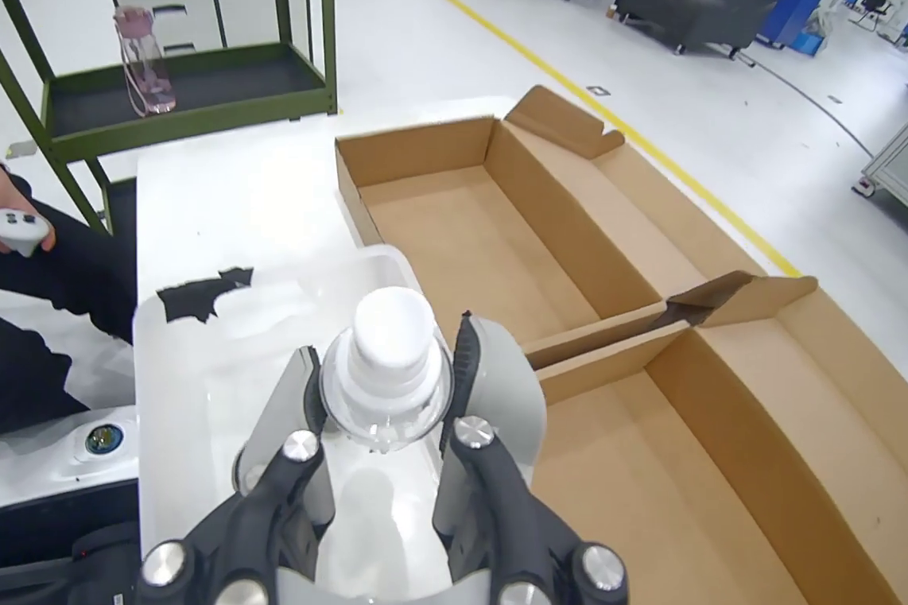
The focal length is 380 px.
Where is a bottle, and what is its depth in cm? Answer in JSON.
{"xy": [146, 76], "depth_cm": 84.9}
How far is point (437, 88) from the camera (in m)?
1.90
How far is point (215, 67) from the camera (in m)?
1.01
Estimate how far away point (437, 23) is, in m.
2.43
